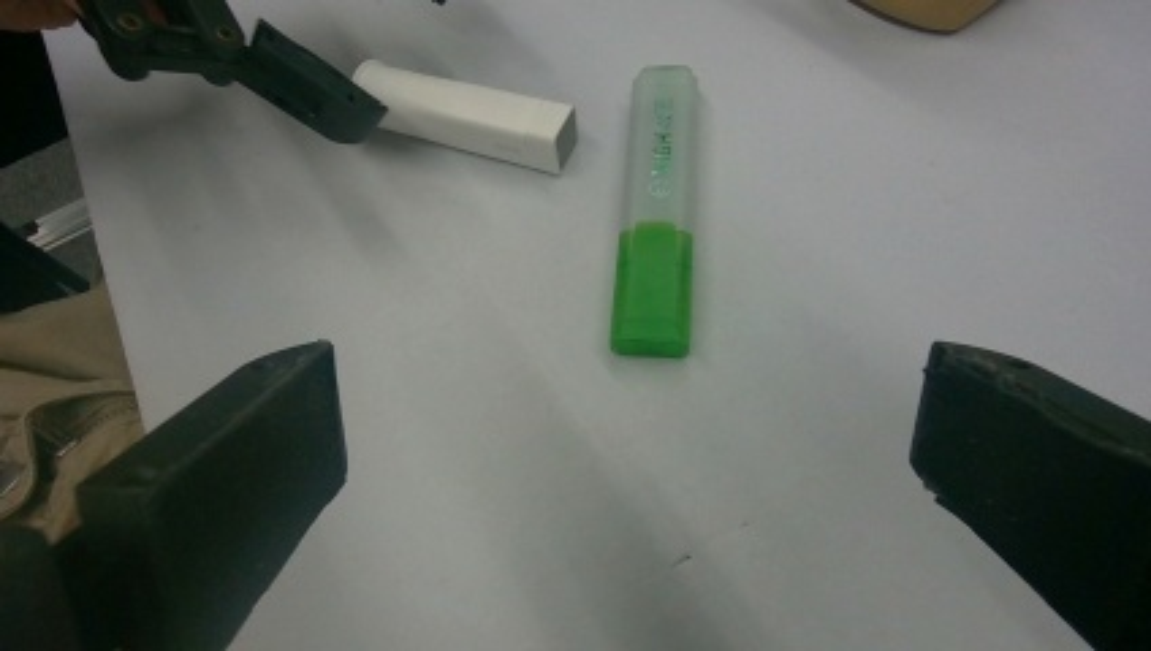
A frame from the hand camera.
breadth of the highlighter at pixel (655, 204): 23 mm
